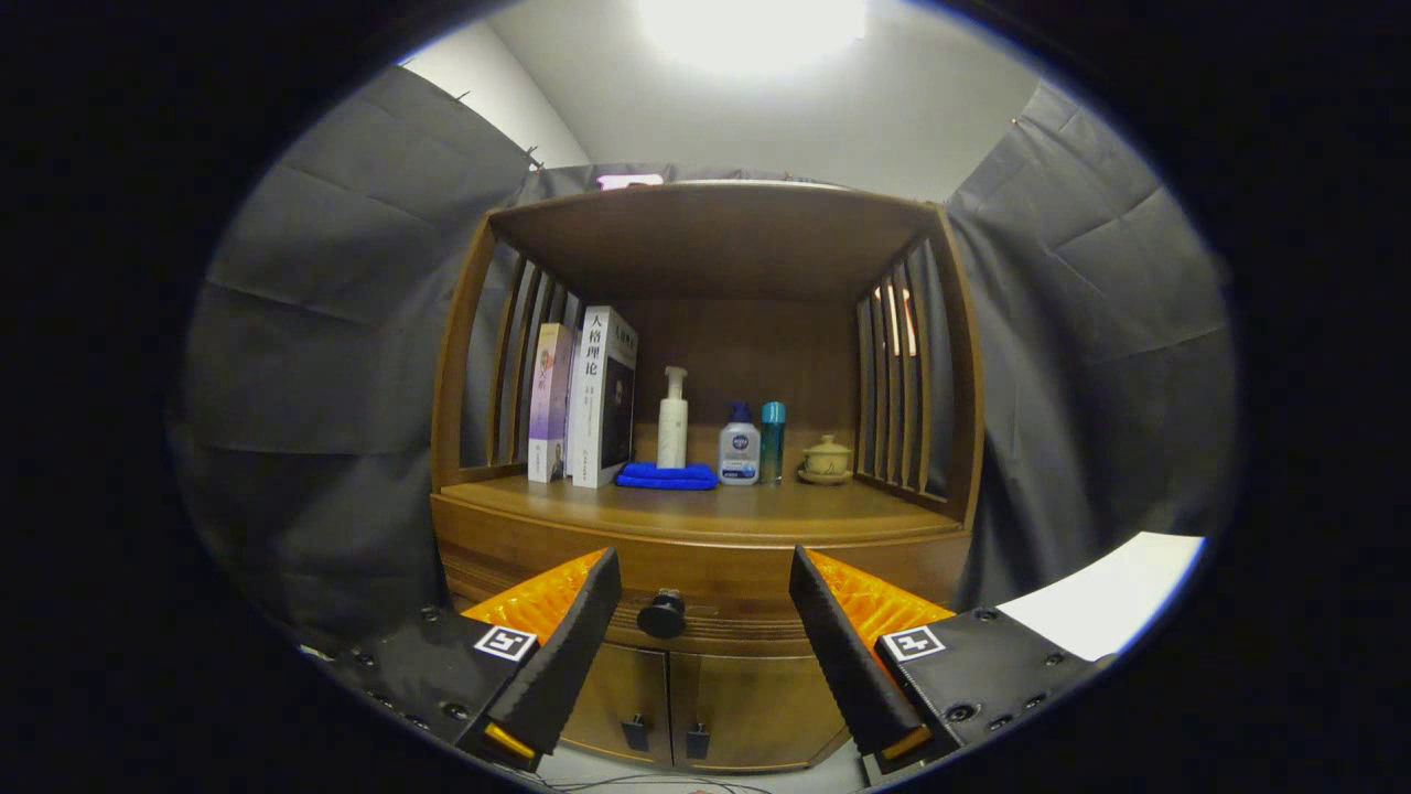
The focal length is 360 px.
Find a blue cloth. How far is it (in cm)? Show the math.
Position in the image: (692, 478)
Endpoints: (619, 475), (716, 478)
Size in pixels = √((716 - 619)² + (478 - 475)²) = 97 px
Real size ≈ 14.6 cm
Depth = focal length · real size / size in pixels = 360 · 14.6 / 97 = 54.2 cm
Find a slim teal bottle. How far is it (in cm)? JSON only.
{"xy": [772, 439], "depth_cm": 61.6}
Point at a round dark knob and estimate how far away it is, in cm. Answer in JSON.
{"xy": [664, 615], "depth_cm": 24.4}
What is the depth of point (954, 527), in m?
0.271
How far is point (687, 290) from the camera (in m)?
0.664
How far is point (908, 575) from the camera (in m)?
0.264
